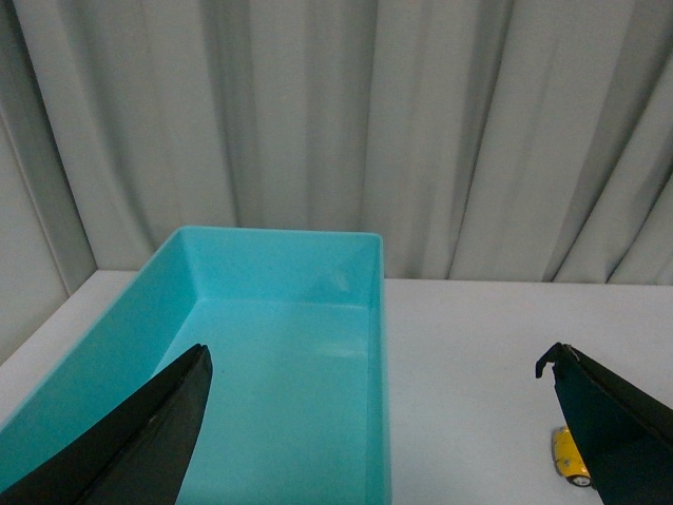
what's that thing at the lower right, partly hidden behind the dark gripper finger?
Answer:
it looks like a small yellow toy car.
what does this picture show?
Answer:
a gripper's view of a white table with an empty turquoise bin and a small yellow toy car, in front of light grey curtains.
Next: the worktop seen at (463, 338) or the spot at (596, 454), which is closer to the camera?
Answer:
The spot at (596, 454).
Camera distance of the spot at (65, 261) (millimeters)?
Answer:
530 millimeters.
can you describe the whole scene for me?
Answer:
a big empty teal bin sits on the left of a white table, and a little yellow toy car is over on the right. pale grey curtains hang behind the table. two dark gripper fingers poke in from the bottom of the view.
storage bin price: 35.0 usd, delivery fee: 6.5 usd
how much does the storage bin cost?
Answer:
35.0 usd
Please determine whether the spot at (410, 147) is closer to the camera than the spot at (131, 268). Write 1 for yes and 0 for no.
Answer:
1
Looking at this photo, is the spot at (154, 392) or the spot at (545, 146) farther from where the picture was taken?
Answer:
The spot at (545, 146).
